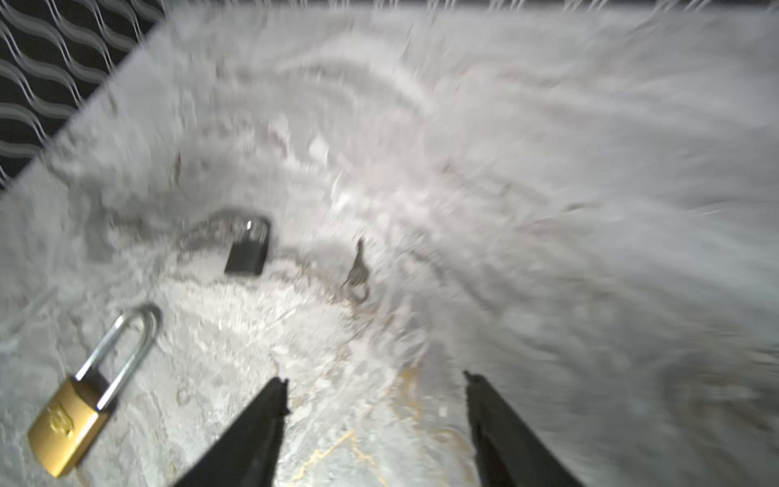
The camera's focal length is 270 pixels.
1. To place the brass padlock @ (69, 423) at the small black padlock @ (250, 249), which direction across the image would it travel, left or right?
right
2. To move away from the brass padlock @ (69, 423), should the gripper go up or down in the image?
up
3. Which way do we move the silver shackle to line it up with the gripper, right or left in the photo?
right
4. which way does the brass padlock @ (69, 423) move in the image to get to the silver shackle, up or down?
up
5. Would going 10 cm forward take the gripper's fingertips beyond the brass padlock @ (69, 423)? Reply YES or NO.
YES
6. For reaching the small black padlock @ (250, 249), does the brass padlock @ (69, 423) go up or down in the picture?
up
